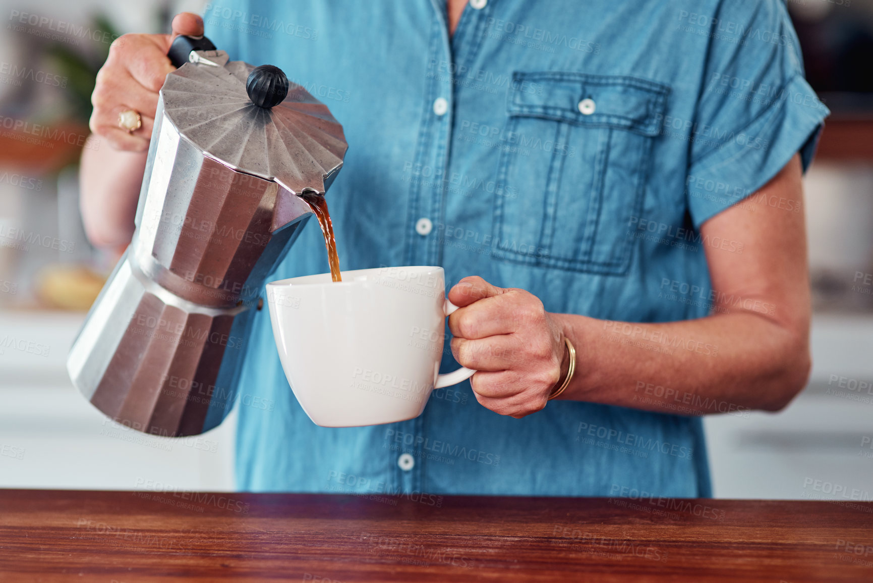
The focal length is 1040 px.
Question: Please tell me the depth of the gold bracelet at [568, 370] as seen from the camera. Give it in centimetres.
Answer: Around 65.8 centimetres.

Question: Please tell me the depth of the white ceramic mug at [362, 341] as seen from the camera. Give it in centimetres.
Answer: Around 57.0 centimetres.

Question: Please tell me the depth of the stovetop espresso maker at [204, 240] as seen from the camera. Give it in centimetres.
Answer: Around 58.6 centimetres.

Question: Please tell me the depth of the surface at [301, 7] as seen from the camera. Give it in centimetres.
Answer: Around 79.6 centimetres.

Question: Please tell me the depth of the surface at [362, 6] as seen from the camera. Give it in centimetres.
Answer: Around 77.8 centimetres.

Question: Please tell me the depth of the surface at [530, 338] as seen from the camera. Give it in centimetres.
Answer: Around 61.8 centimetres.

